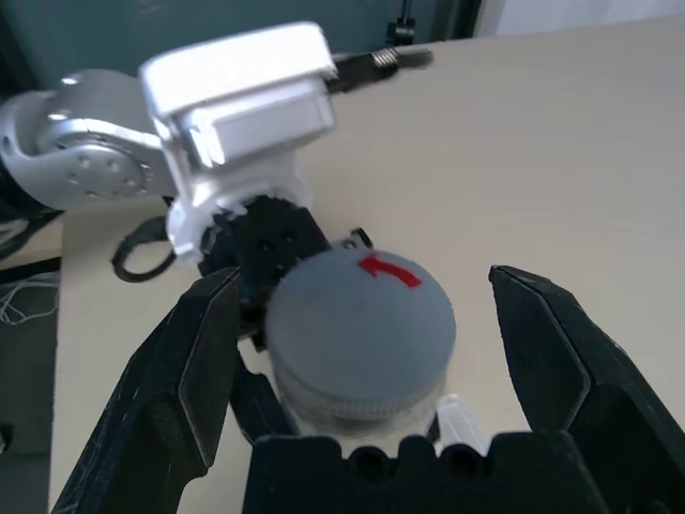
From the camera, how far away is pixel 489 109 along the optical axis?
63.1 centimetres

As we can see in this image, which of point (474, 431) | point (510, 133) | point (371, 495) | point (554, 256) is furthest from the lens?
point (510, 133)

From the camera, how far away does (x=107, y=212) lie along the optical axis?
1.428 ft

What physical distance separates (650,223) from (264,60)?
503mm

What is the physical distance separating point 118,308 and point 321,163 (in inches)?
11.04

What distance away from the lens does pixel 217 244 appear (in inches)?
6.87

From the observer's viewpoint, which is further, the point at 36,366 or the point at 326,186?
the point at 36,366

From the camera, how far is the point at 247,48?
0.401 ft

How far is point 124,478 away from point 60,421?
274 millimetres

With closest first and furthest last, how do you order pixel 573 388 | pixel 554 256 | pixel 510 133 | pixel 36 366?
pixel 573 388, pixel 554 256, pixel 510 133, pixel 36 366

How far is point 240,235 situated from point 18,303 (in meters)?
1.28

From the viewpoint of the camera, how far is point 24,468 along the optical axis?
0.42 m

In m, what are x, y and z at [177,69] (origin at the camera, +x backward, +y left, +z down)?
(-0.119, 0.045, -0.053)

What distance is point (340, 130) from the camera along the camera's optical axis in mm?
573

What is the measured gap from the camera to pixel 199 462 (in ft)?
0.29

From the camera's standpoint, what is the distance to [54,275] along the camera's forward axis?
3.900 ft

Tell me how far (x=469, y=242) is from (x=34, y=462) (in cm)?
50.5

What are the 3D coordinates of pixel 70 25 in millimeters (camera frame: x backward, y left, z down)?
(-1002, 637, -554)

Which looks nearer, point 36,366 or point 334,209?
point 334,209

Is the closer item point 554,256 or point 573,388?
point 573,388

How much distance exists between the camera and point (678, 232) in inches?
17.86

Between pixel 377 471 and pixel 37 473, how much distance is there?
52.1 centimetres

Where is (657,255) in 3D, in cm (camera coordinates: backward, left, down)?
(-43.0, -33.2, -0.1)
